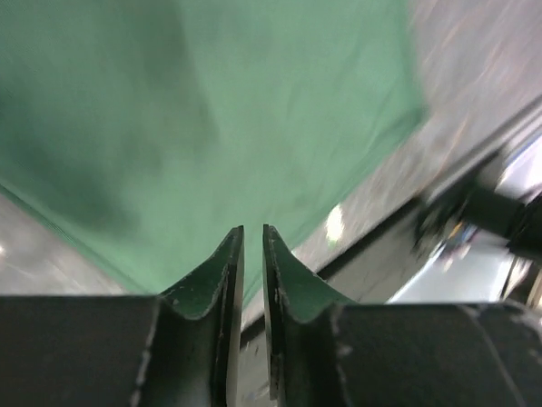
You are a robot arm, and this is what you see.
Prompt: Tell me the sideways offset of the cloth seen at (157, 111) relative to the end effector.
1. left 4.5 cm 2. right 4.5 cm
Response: 1. left 4.5 cm

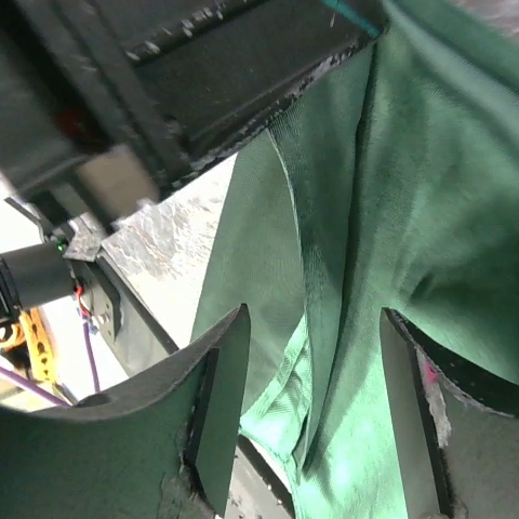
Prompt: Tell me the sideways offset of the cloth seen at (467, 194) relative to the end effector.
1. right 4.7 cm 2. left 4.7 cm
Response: 1. right 4.7 cm

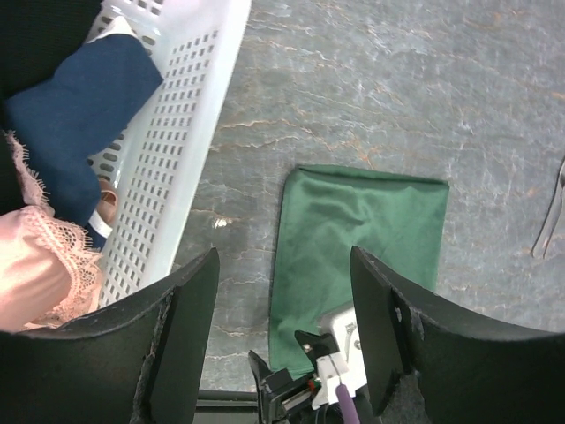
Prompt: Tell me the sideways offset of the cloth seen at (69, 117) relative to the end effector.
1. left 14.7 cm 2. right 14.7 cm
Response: 1. left 14.7 cm

